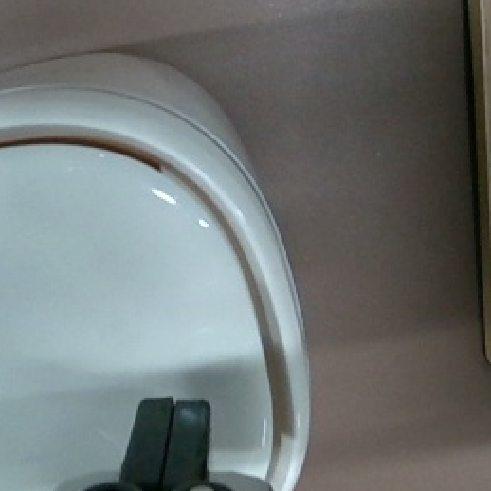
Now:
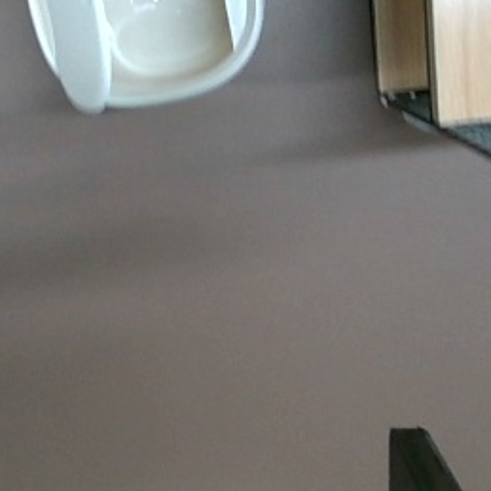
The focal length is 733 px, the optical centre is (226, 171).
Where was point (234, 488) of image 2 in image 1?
out of view
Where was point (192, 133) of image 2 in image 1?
hidden
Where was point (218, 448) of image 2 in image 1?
out of view
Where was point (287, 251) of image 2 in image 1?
out of view
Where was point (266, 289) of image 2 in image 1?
out of view
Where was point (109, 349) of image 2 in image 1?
out of view
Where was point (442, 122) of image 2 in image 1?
out of view
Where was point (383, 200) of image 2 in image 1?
out of view
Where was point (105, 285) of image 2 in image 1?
out of view
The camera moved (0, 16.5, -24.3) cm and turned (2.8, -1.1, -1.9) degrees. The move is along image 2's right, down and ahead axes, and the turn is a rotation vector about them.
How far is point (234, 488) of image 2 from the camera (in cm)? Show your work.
In image 1: out of view, so can't triangulate
Estimated depth ~ 63.2 cm
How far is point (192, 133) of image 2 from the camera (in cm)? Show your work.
In image 1: hidden, so can't triangulate
Estimated depth ~ 57.1 cm
